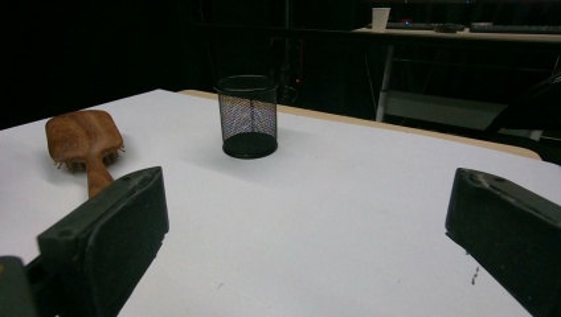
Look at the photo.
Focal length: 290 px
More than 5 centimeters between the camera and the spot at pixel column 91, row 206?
Yes
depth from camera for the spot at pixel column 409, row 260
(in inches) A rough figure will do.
About 9 inches
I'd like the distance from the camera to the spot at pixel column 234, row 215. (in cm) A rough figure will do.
About 29 centimeters
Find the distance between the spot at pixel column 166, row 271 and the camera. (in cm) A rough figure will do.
About 23 centimeters
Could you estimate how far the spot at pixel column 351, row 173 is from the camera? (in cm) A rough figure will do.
About 36 centimeters
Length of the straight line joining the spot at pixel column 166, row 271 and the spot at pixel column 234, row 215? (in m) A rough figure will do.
About 0.08 meters
